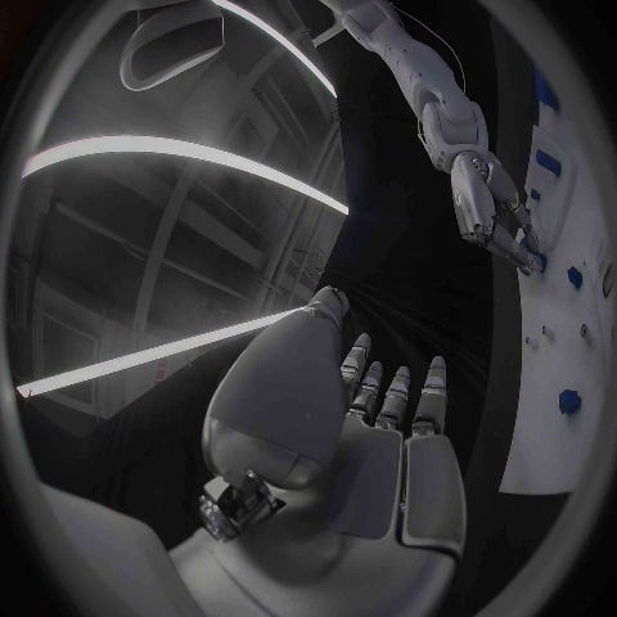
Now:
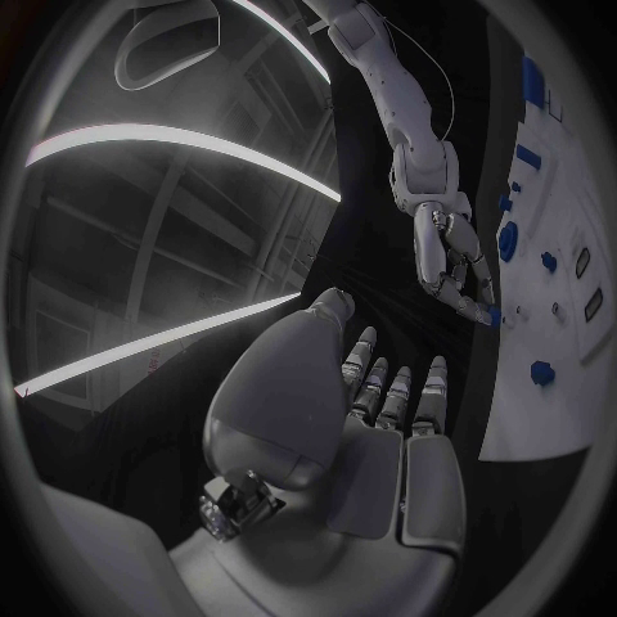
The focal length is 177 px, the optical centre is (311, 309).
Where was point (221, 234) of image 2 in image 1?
[229, 247]
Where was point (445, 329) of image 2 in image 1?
[455, 342]
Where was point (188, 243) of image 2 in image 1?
[196, 255]
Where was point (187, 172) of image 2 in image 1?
[195, 186]
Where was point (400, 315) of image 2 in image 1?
[409, 328]
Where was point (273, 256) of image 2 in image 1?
[280, 269]
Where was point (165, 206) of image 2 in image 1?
[173, 218]
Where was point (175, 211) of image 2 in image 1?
[183, 223]
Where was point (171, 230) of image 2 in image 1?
[180, 242]
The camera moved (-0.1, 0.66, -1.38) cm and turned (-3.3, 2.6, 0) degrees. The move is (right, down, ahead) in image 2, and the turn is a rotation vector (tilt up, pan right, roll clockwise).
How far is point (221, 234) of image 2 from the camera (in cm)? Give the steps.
Match in image 1: (229, 247)
Lens distortion: too large to triangulate
Depth ≈ 207.1 cm
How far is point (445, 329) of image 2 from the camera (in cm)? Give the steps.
Match in image 1: (455, 342)
Lens distortion: too large to triangulate
Depth ≈ 84.9 cm
